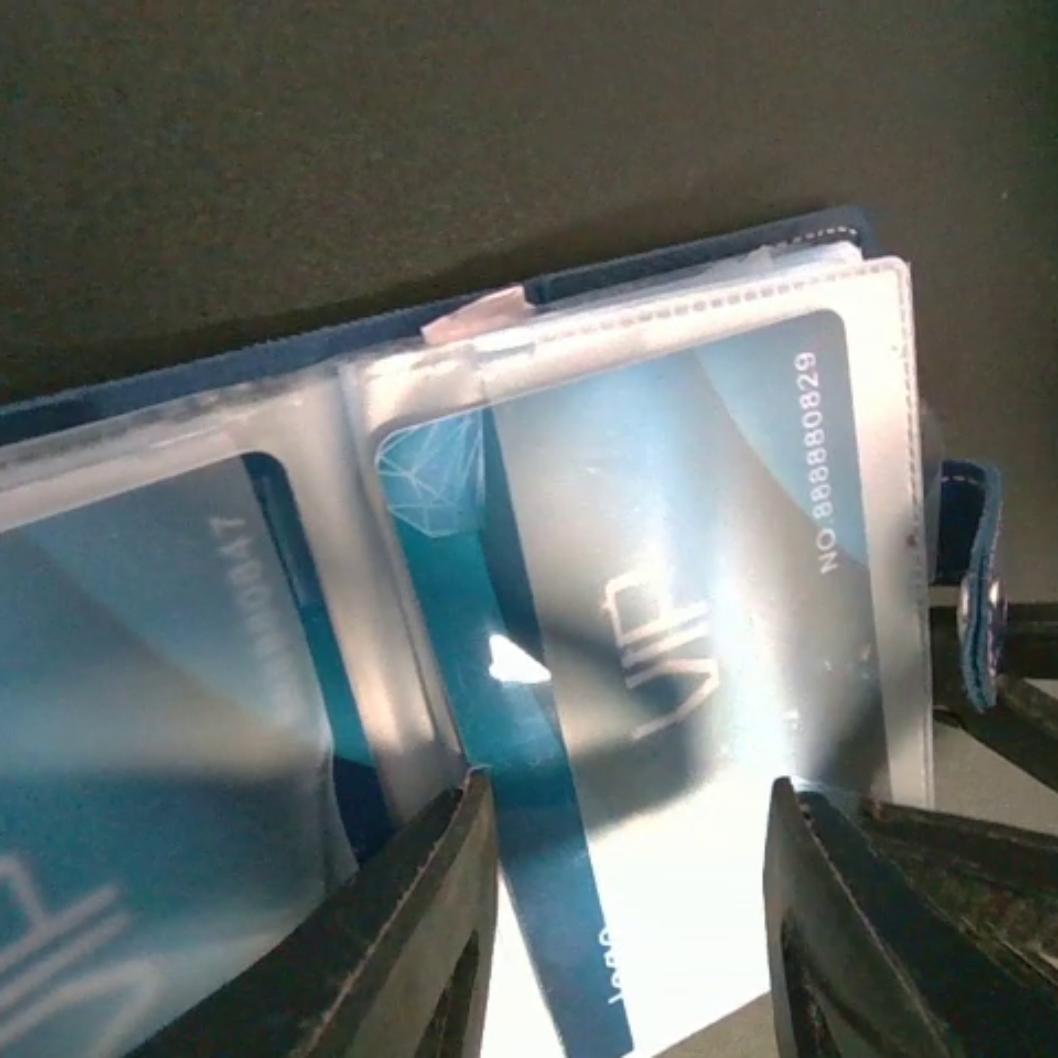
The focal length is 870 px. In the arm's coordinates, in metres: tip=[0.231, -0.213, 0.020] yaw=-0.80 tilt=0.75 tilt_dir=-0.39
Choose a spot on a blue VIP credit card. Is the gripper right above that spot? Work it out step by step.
Blue VIP credit card: at (691, 574)
Where the gripper would land: (615, 825)
Gap right in the picture ≈ 0.009 m
Gap up in the picture ≈ 0.028 m
Picture right, in the arm's axes = (cos(yaw), sin(yaw)) = (cos(-0.80), sin(-0.80)) = (0.697, -0.717)
Picture up, in the arm's axes = (-sin(yaw), cos(yaw)) = (0.717, 0.697)
Move = gap right · picture right + gap up · picture up = 0.009 · (0.697, -0.717) + 0.028 · (0.717, 0.697) = (0.026, 0.013) m
New position = tip + move = (0.231, -0.213) + (0.026, 0.013) = (0.257, -0.200) m
Length of the move = √(0.026² + 0.013²) = 0.029 m
Lined up (within 0.02 m)? 0.029 ≥ 0.02, so no
